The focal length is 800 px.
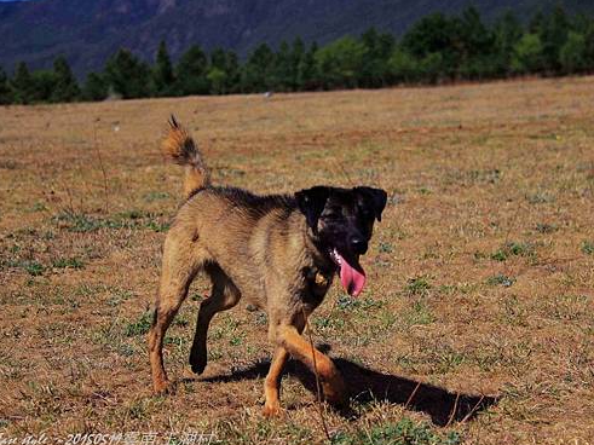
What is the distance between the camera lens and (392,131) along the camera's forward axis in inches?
1040

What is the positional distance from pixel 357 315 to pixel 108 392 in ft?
9.18

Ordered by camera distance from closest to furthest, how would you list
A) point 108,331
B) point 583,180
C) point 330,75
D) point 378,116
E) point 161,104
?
1. point 108,331
2. point 583,180
3. point 378,116
4. point 161,104
5. point 330,75

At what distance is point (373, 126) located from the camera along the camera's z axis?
28728 millimetres

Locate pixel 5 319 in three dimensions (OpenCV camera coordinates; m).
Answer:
(-2.98, 1.00, 8.24)

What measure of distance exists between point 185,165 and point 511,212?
256 inches

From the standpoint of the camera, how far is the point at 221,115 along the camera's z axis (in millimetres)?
38653

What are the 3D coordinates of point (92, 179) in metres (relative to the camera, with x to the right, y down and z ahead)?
(-4.48, -0.94, 17.58)

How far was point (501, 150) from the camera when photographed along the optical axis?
2009 centimetres

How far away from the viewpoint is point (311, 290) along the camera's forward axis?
5.69 meters

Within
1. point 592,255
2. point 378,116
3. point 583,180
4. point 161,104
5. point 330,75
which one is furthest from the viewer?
point 330,75

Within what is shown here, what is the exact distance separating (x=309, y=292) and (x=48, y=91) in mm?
79134

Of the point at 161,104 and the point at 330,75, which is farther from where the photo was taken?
the point at 330,75

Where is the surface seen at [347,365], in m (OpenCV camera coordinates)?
(0.43, 1.21, 6.71)

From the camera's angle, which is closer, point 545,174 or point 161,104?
point 545,174

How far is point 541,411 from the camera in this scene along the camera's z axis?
5586mm

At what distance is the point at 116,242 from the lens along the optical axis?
11.5 metres

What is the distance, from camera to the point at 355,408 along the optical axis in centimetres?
574

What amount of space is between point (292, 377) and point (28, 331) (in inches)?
112

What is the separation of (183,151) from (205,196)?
78 cm

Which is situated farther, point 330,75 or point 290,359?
point 330,75

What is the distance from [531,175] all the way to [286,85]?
64.3 meters

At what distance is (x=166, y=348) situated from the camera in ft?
24.4
